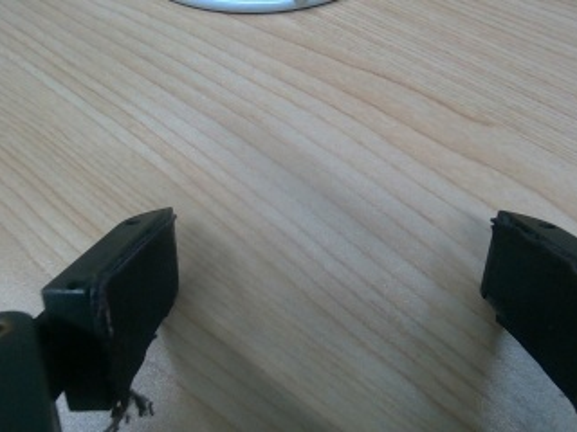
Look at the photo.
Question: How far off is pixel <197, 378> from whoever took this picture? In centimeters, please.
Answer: Pixel <197, 378> sits about 9.7 cm away.

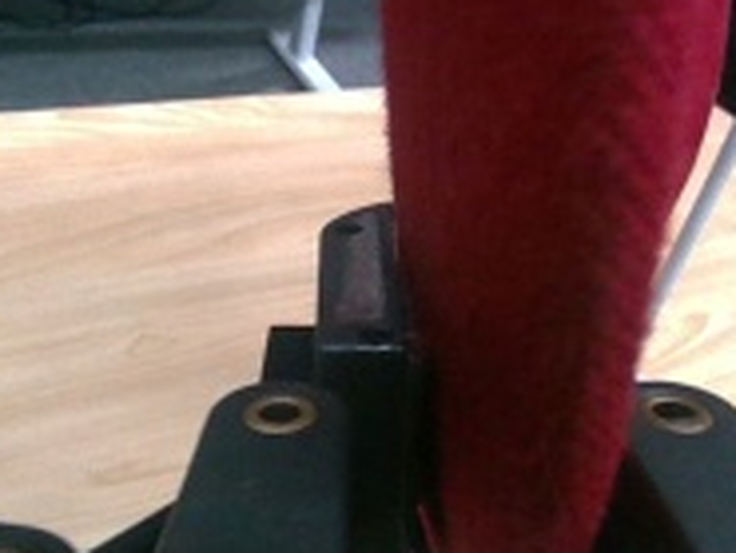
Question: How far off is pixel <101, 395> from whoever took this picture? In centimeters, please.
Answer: Pixel <101, 395> sits about 31.7 cm away.

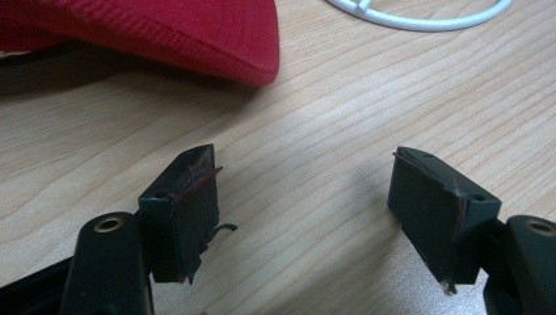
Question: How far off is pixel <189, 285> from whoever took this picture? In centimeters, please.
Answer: Pixel <189, 285> sits about 9.2 cm away.

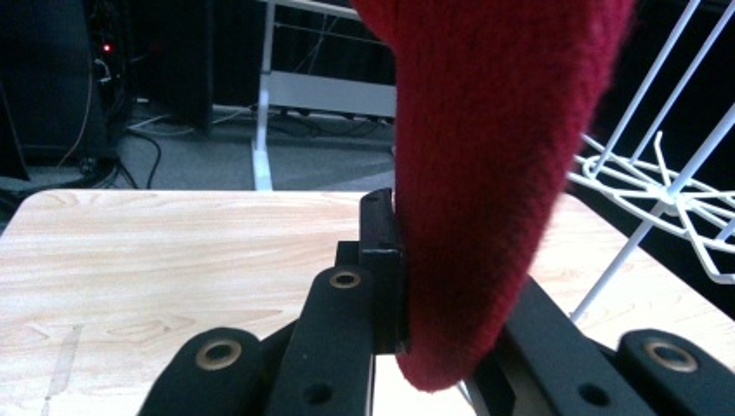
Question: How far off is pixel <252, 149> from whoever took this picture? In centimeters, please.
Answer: Pixel <252, 149> sits about 172.7 cm away.

